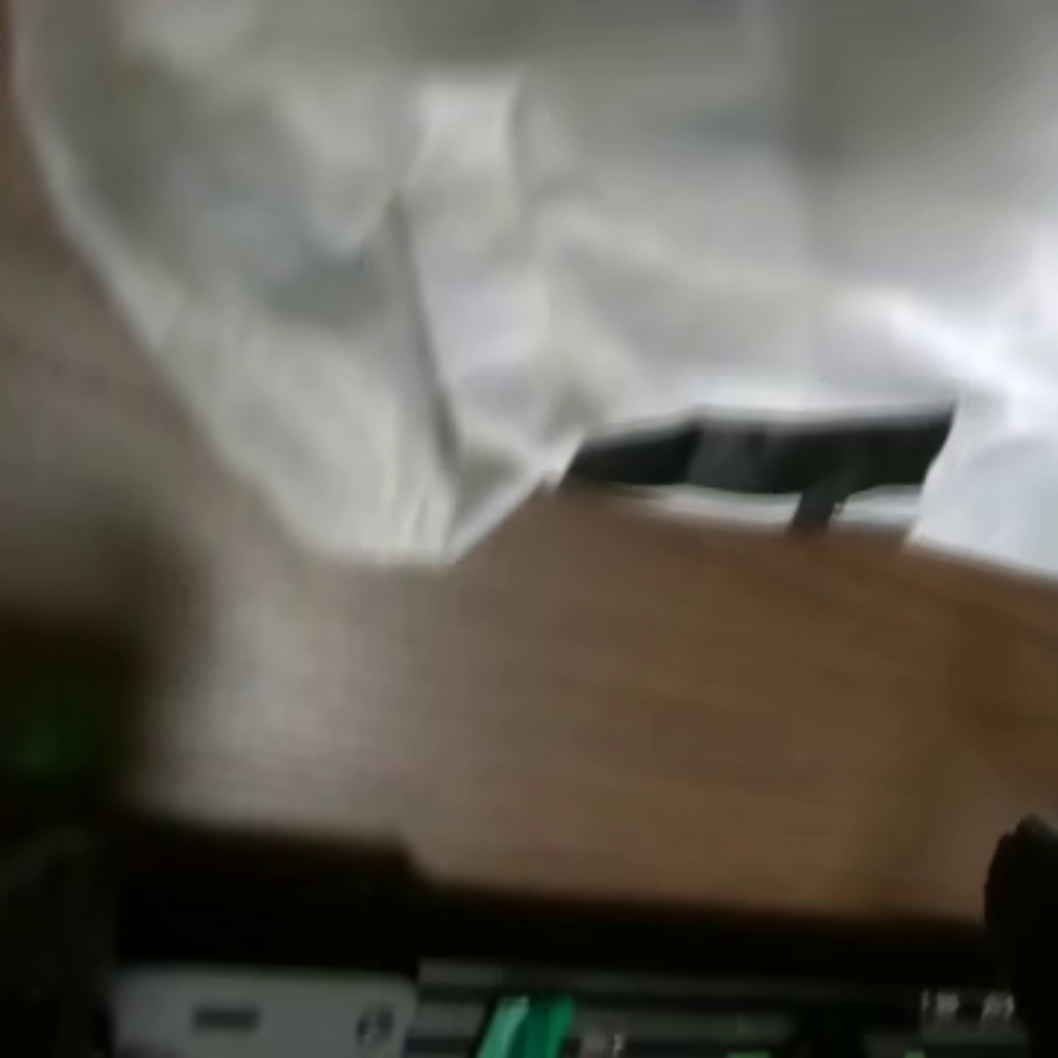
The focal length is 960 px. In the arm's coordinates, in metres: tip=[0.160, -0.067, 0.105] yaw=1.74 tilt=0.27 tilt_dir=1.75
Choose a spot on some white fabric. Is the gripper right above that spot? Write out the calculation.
White fabric: pixel (480, 230)
Going straight down, the gripper lands at: (401, 448)
Error right in the image ~ 0.018 m
Error up in the image ~ 0.044 m
Image right, in the arm's axes = (cos(yaw), sin(yaw)) = (cos(1.74), sin(1.74)) = (-0.168, 0.986)
Image up, in the arm's axes = (-sin(yaw), cos(yaw)) = (-0.986, -0.168)
Move = error right * image right + error up * image up = 0.018 * (-0.168, 0.986) + 0.044 * (-0.986, -0.168) = (-0.046, 0.010) m
Goal = tip + move = (0.160, -0.067) + (-0.046, 0.010) = (0.114, -0.057) m
Distance to move = sqrt((-0.046)**2 + 0.010**2) = 0.047 m
Lined up (within 0.02 m)? 0.047 >= 0.02, so no
